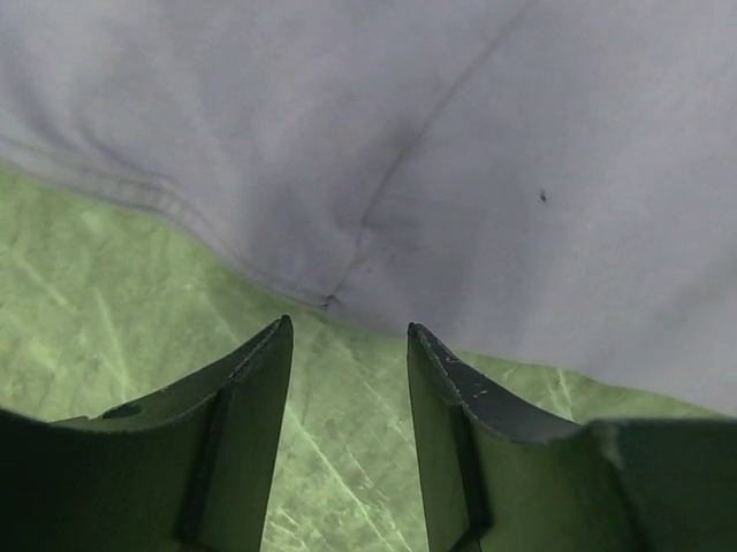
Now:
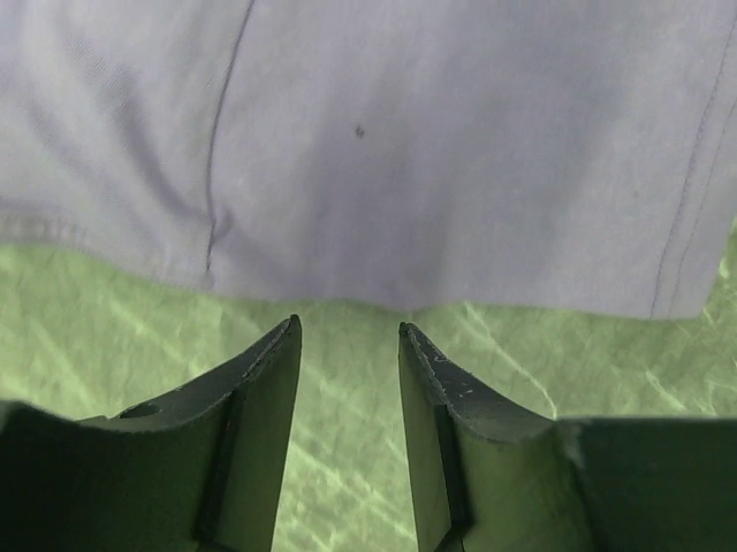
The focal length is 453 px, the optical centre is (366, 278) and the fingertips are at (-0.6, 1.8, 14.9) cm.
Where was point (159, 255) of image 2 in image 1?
[284, 267]
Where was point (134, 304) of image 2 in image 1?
[226, 300]
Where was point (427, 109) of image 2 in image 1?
[613, 194]
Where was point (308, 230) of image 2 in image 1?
[452, 277]
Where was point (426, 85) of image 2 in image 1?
[621, 172]
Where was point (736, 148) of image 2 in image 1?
out of view
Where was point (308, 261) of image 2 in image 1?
[444, 304]
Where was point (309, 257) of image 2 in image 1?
[447, 300]
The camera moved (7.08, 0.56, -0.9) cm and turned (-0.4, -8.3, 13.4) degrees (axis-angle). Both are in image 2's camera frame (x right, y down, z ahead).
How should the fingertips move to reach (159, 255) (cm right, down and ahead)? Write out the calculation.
Same point in image 1: (284, 267)
Lens distortion: small
Without the rotation = (284, 267) rotated by (0.4, 8.3, -13.4) degrees = (349, 275)
Parallax in x = 349 − 159 = 190 px
Pixels from centre = 349 − 366 = -17 px
Depth = (focal length × move right − pixels from centre × move ahead) ÷ parallax = (453 × 7.08 − (-17) × (-0.9)) ÷ 190 = (3207.24 − 15.3) ÷ 190 = 3191.94 ÷ 190 = 16.8 cm
Right of the camera = (x − centre x) × depth ÷ focal length = (159 − 366) × 16.8 ÷ 453 = -7.7 cm
Down from the camera = (y − centre y) × depth ÷ focal length = (255 − 278) × 16.8 ÷ 453 = -0.9 cm
From the fingertips = (right, down, depth) − fingertips = (-7.7, -0.9, 16.8) − (-0.6, 1.8, 14.9) = (-7.1, -2.7, 1.9) cm
Between the fingers? no
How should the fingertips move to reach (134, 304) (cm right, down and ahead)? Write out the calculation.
Same point in image 1: (226, 300)
Lens distortion: small
Without the rotation = (226, 300) rotated by (0.4, 8.3, -13.4) degrees = (303, 320)
Parallax in x = 303 − 134 = 169 px
Pixels from centre = 303 − 366 = -63 px
Depth = (focal length × move right − pixels from centre × move ahead) ÷ parallax = (453 × 7.08 − (-63) × (-0.9)) ÷ 169 = (3207.24 − 56.7) ÷ 169 = 3150.54 ÷ 169 = 18.6 cm
Right of the camera ≈ -9.7 cm
Down from the camera ≈ 1.0 cm
From the fingertips = (right, down, depth) − fingertips = (-9.7, 1.0, 18.6) − (-0.6, 1.8, 14.9) = (-9.1, -0.8, 3.7) cm
Between the fingers? no
